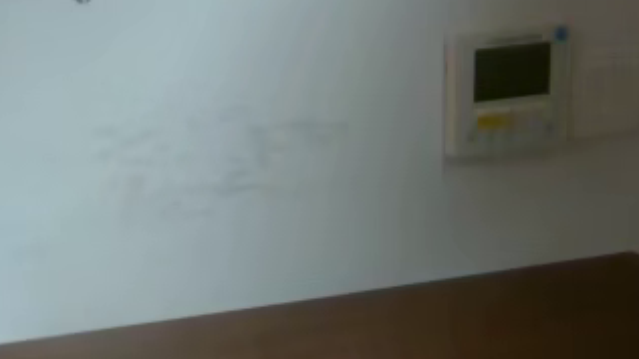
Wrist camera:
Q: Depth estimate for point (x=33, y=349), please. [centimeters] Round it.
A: 60 centimeters
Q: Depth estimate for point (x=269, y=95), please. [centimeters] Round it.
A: 63 centimeters
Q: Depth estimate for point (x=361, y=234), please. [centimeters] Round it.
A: 70 centimeters
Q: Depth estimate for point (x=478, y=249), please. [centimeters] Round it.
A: 74 centimeters
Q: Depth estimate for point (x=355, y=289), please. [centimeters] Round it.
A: 71 centimeters
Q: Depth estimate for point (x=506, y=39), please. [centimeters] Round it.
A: 68 centimeters
